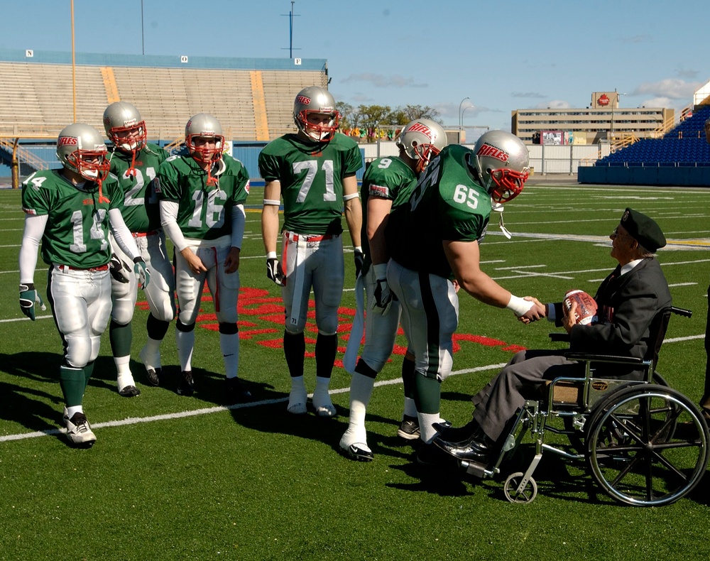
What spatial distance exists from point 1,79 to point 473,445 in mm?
51245

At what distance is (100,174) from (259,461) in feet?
6.50

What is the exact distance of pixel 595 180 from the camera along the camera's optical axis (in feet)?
144

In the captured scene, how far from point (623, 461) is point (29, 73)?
171 feet

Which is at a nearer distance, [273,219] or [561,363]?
[561,363]

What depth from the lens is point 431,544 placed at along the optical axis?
11.9 feet

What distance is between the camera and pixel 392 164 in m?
5.05

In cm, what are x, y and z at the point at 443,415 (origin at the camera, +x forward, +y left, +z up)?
(540, -56, -86)

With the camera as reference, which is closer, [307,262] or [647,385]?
[647,385]

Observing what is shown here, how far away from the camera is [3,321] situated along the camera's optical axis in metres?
8.62

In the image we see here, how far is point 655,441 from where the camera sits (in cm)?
410

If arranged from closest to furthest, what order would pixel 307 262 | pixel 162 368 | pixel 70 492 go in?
pixel 70 492, pixel 307 262, pixel 162 368

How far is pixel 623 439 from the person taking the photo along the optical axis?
430 centimetres

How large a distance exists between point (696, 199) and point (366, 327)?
26.3m

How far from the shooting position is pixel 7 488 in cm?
425

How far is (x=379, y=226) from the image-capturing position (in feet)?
16.0

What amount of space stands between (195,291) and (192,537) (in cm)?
265

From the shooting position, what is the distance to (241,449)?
4.82m

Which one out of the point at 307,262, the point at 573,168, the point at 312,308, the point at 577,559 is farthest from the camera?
the point at 573,168

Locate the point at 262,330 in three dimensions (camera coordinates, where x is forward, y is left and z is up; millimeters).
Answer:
(8078, 878, -474)

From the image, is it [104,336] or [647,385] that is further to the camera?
[104,336]

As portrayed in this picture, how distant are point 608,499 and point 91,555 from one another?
2.40 metres

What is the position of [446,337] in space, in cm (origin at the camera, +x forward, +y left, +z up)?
(437, -47, -29)
